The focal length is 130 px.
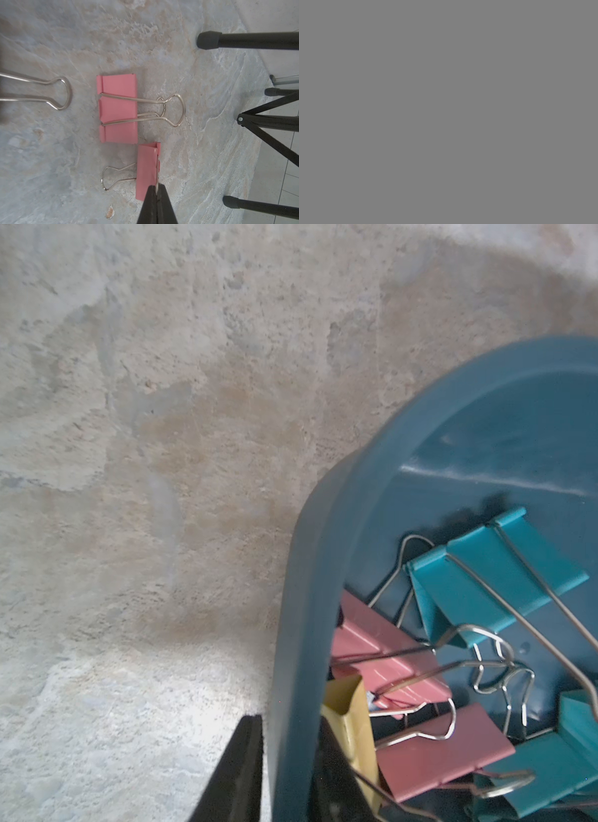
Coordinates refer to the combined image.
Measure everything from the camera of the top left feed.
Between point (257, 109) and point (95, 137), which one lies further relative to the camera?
point (257, 109)

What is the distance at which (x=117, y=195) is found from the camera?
0.400 feet

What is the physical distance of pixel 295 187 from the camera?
265 mm

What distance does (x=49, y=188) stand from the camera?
0.314 feet

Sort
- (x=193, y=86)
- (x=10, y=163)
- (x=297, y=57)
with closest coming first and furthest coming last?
(x=10, y=163)
(x=193, y=86)
(x=297, y=57)

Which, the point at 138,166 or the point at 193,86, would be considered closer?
the point at 138,166

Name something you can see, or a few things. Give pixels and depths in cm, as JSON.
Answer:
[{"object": "pink clip", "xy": [118, 108], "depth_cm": 10.3}]

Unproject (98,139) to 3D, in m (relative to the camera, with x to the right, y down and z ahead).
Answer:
(-0.044, 0.023, 0.111)

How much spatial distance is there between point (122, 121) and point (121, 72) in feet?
0.147

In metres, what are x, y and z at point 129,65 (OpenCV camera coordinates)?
(-0.019, -0.041, 0.122)

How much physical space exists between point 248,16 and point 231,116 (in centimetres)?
17.7

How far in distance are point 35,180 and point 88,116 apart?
0.054m

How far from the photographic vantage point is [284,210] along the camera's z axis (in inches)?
6.11

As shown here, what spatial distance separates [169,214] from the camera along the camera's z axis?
0.062m

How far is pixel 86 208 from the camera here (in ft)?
0.356

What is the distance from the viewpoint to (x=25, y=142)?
0.291 feet

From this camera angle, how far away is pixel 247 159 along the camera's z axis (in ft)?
0.881
